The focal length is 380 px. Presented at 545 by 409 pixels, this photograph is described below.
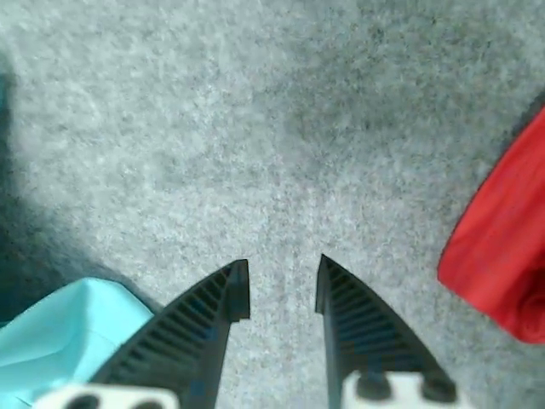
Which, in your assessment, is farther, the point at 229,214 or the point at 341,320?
the point at 229,214

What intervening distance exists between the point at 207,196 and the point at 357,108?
0.273ft

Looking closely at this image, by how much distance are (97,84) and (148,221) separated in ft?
0.228

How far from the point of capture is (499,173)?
17.7 cm

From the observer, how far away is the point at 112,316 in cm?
20.4

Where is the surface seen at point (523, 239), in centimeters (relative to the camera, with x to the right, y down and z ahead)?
(11.8, 1.6, 18.0)

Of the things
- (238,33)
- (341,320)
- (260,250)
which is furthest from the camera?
(260,250)

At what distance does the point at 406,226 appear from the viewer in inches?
7.43

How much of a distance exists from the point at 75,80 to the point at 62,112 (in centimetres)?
1.7

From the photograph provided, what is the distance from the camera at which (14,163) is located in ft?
0.637

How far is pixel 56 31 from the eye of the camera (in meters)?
0.179

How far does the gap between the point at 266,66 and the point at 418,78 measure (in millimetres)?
69

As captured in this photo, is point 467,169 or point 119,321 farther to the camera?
point 119,321

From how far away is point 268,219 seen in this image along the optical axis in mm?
192

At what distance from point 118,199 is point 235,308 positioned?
10.5cm

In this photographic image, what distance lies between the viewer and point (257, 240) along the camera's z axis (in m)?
0.195

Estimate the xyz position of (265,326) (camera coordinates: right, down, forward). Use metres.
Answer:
(-0.003, 0.065, 0.206)

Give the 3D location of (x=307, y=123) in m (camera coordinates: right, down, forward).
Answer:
(0.017, -0.038, 0.180)

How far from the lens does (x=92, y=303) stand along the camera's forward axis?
0.201m

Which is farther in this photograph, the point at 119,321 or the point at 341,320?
the point at 119,321

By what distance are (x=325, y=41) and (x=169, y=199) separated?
105 mm

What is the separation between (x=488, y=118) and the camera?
17.5 centimetres

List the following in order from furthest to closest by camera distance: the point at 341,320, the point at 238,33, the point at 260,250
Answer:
1. the point at 260,250
2. the point at 238,33
3. the point at 341,320
